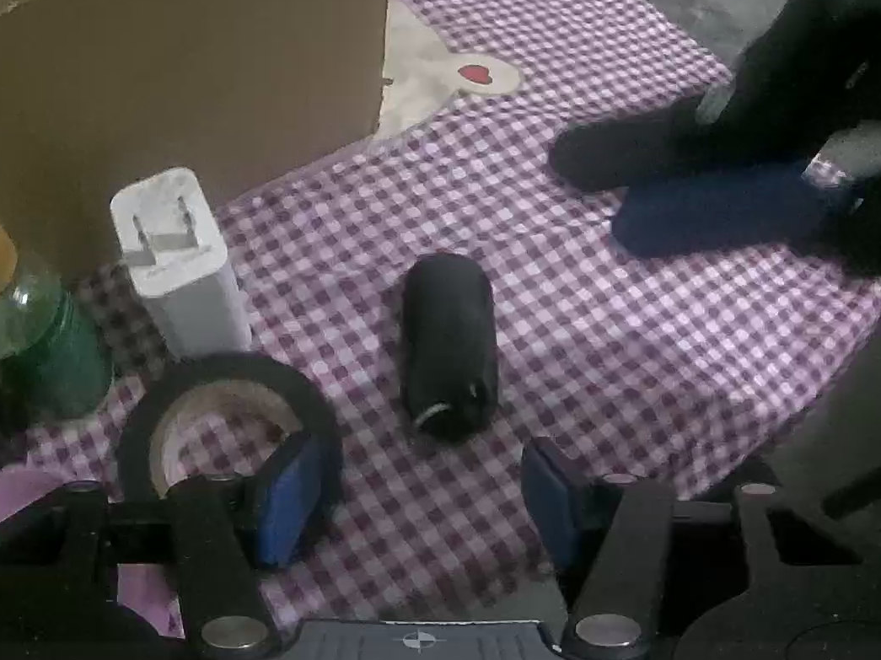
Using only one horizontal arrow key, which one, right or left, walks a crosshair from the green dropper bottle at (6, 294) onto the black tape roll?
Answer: right
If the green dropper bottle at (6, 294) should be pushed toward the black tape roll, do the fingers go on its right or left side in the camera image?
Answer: left
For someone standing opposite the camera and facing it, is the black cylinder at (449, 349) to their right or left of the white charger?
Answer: left
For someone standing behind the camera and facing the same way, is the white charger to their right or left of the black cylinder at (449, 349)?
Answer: left
